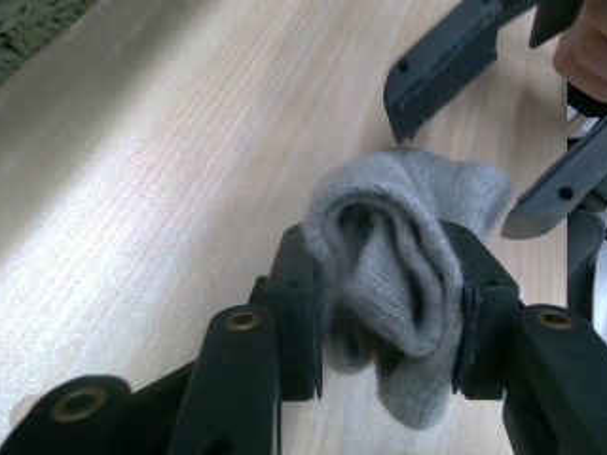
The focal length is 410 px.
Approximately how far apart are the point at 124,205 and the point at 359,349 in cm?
7.1

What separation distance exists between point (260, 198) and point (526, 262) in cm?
11.0

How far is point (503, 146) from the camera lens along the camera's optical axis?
0.601 ft

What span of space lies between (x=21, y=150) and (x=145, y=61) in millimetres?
45

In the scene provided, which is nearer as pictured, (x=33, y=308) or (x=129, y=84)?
(x=33, y=308)

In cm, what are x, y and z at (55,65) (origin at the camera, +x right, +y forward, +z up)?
(-6.8, 11.9, 4.5)

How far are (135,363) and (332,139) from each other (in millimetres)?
93

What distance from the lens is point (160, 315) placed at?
0.340 ft

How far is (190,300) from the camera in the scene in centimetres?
10.8

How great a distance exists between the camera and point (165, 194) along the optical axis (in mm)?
116

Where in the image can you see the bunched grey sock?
(397, 249)

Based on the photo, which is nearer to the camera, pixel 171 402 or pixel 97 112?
pixel 171 402

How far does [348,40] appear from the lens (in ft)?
0.56

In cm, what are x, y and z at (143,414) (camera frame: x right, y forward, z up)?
(-2.4, 6.3, -2.8)

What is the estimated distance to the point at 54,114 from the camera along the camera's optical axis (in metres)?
0.11

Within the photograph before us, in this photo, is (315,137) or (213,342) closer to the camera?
(213,342)

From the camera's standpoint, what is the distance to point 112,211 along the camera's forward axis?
110 millimetres

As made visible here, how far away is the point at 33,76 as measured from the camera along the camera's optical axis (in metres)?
0.12
